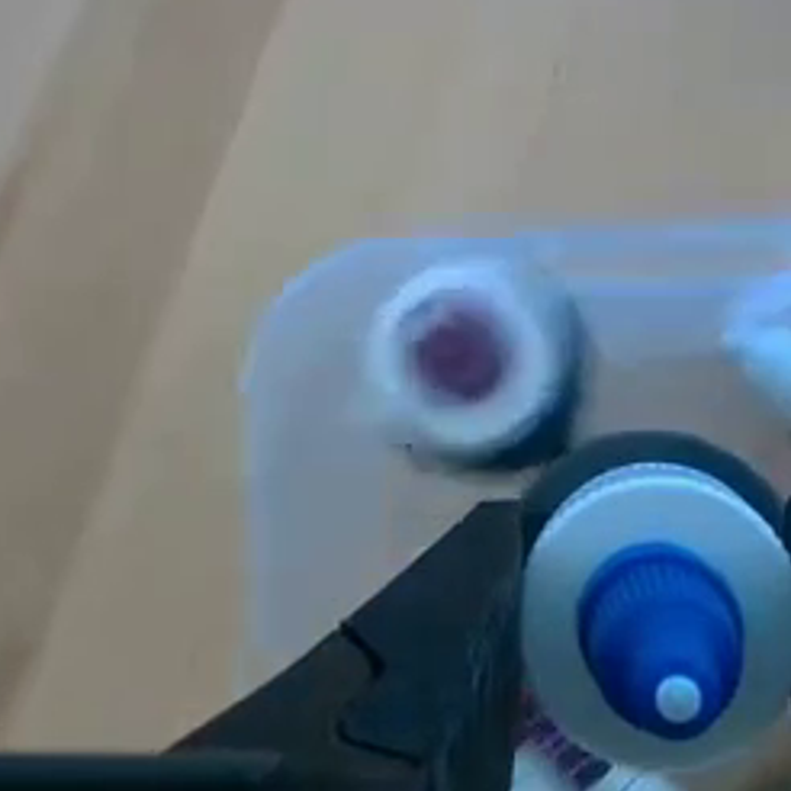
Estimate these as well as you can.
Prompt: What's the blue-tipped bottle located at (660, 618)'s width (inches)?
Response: Something like 0.6 inches.

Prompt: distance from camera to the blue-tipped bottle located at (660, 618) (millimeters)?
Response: Roughly 85 millimeters.

